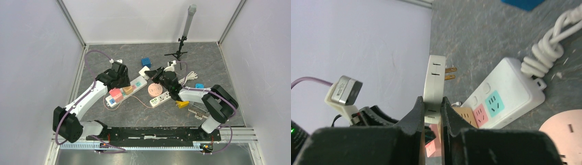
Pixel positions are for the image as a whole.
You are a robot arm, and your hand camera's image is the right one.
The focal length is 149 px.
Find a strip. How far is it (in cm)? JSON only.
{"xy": [510, 86], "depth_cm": 21.1}
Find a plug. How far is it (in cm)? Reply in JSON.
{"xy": [435, 79], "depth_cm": 13.1}
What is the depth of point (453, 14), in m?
0.469
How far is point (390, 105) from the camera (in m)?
0.682
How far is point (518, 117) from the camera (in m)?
0.231
